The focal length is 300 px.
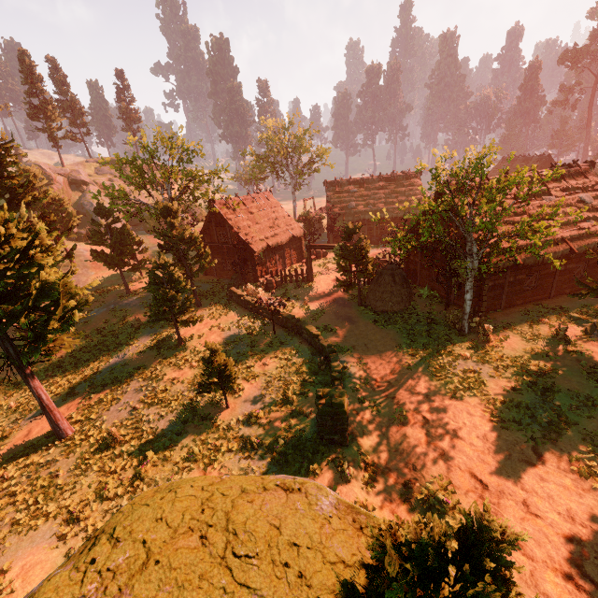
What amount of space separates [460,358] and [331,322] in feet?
27.8

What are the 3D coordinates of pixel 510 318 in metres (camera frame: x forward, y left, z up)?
(18.53, -13.12, -1.19)

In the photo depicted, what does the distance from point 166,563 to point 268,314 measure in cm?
1763

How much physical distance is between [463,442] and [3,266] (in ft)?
59.5

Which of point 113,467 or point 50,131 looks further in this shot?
point 50,131

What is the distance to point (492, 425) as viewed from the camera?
1183cm

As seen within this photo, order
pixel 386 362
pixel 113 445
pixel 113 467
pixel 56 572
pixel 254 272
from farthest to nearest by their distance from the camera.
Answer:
pixel 254 272 > pixel 386 362 > pixel 113 445 > pixel 113 467 > pixel 56 572

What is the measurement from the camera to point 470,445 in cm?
1120

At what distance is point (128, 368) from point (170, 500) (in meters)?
15.8

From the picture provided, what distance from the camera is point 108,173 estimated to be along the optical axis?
54.8 meters

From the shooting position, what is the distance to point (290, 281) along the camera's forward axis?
93.4 ft

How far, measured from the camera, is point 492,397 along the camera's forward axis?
13.1 meters

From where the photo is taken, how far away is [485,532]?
274cm

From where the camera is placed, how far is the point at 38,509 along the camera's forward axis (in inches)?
403

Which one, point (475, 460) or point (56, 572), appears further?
point (475, 460)

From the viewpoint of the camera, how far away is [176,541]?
15.2ft

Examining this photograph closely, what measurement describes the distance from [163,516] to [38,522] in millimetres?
8675

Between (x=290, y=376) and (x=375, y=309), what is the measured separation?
29.2 feet

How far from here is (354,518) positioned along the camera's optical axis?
584 centimetres

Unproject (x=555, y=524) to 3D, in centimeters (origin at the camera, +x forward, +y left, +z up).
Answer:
(846, -726, -639)

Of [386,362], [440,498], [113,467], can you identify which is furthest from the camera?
[386,362]

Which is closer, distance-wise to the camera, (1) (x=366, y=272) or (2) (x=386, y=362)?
(2) (x=386, y=362)

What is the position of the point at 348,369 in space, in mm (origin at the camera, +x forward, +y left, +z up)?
(16078, -2688, -3793)
